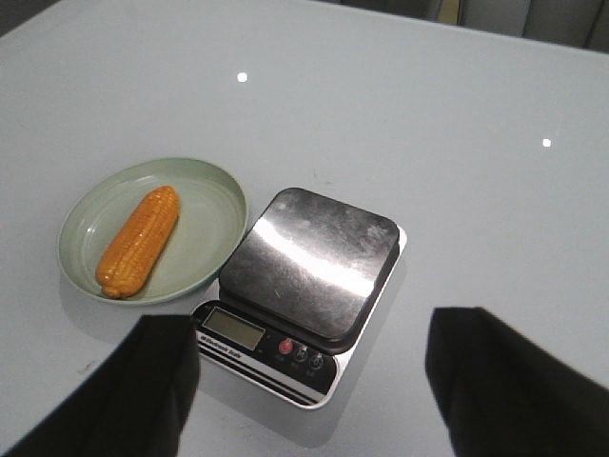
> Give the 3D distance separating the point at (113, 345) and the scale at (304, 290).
0.184 metres.
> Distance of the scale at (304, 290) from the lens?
0.413 metres.
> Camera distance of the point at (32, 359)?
0.431 metres.
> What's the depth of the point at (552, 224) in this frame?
0.492 metres.
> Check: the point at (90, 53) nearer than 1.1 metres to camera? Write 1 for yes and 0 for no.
1
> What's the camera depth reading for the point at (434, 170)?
0.554 metres.
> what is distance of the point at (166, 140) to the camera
0.626 metres.
